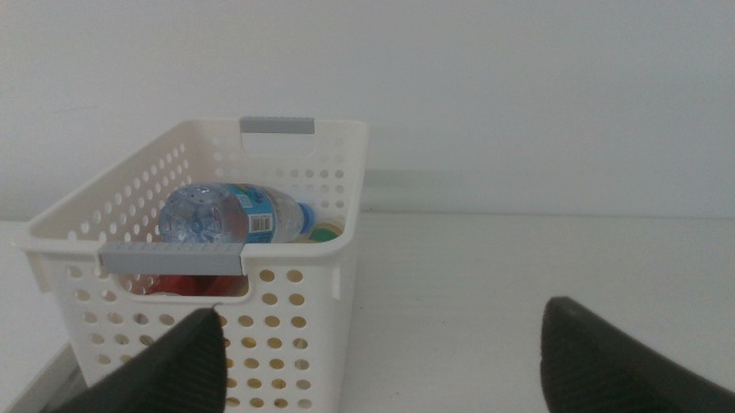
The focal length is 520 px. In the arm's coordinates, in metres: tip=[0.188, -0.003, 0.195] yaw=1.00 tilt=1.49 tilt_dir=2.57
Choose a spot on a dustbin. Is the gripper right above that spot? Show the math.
Dustbin: at (293, 289)
Where the gripper would land: below the image
Gap right in the image ≈ -0.039 m
Gap up in the image ≈ 0.129 m
Image right, in the arm's axes = (cos(yaw), sin(yaw)) = (cos(1.00), sin(1.00)) = (0.540, 0.841)
Image up, in the arm's axes = (-sin(yaw), cos(yaw)) = (-0.841, 0.540)
Move = gap right · image right + gap up · image up = -0.039 · (0.540, 0.841) + 0.129 · (-0.841, 0.540) = (-0.130, 0.037) m
New position = tip + move = (0.188, -0.003) + (-0.130, 0.037) = (0.058, 0.034) m
Length of the move = √((-0.130)² + 0.037²) = 0.135 m
Lined up (within 0.02 m)? 0.135 ≥ 0.02, so no
